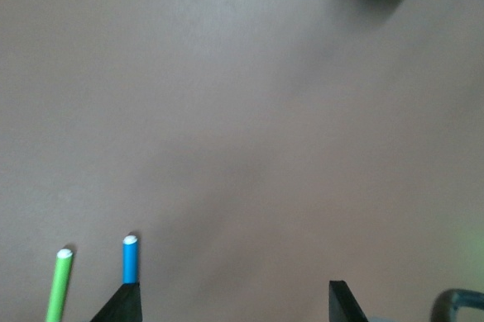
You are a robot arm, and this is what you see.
(1) Along the gripper's forward direction, how far do the fingertips have left to the marker located at column 64, row 262?
A) 9.8 cm B) 40.9 cm C) 20.0 cm D) 4.8 cm
Solution: C
(2) Should the jaws be shifted right to match up with the marker located at column 64, row 262?
A) No B) Yes
Solution: A
